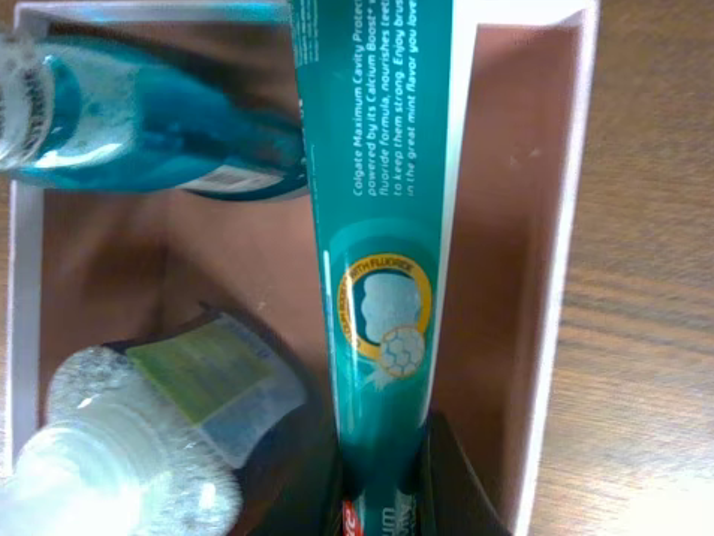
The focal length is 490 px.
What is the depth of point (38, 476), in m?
0.136
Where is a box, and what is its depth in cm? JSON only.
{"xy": [121, 258], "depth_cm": 23.8}
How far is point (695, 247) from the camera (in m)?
0.208
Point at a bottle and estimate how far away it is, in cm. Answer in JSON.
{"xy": [65, 111], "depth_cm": 11.4}
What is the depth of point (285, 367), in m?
0.237
